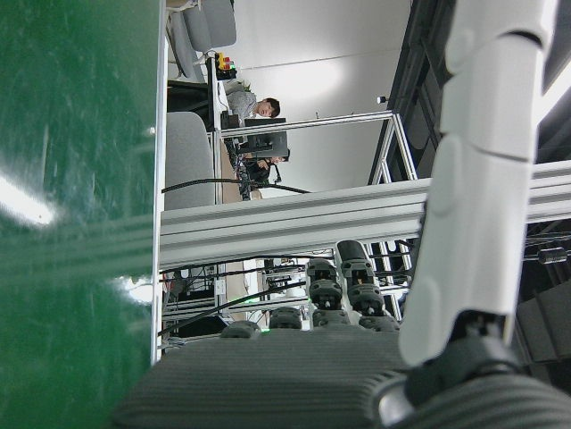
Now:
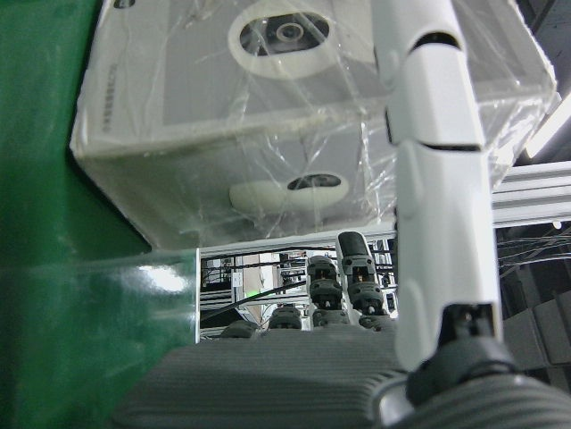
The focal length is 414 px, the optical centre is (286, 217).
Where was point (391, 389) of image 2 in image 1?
moved
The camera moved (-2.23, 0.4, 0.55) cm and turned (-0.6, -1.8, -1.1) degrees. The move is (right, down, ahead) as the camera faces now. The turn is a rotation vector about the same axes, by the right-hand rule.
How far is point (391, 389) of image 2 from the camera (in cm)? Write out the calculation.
Same point in image 1: it moved, so can't triangulate
Depth: about 12.5 cm
